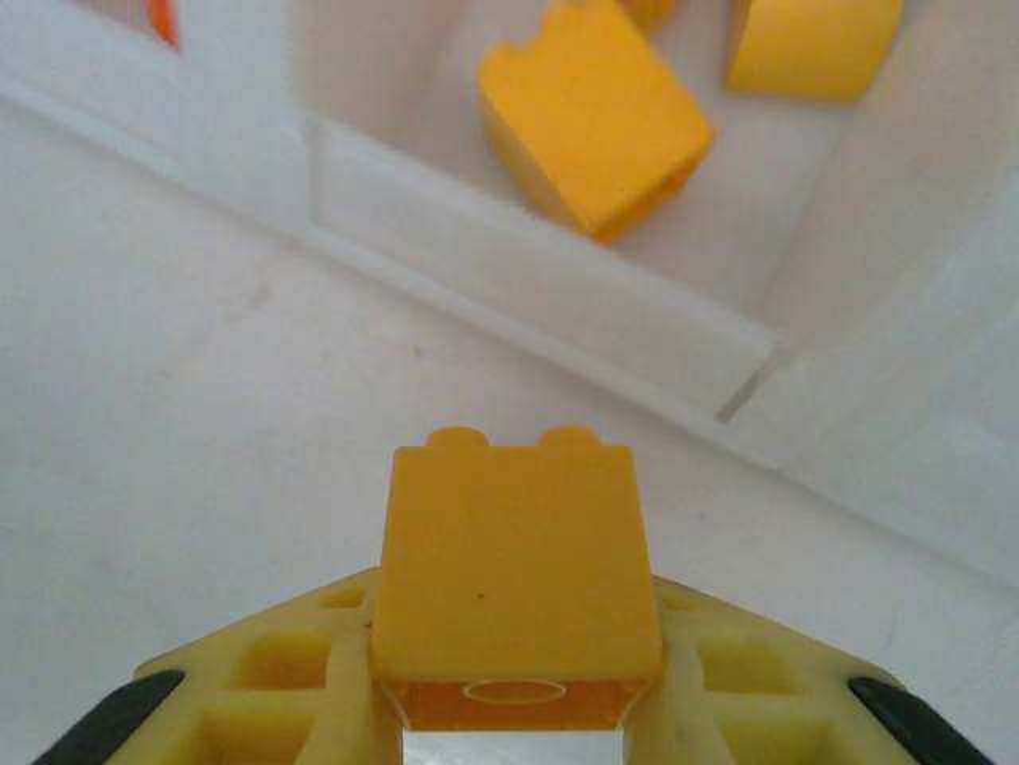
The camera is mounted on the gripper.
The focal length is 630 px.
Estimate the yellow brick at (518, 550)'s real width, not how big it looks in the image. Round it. 3 centimetres
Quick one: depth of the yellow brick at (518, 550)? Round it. 7 centimetres
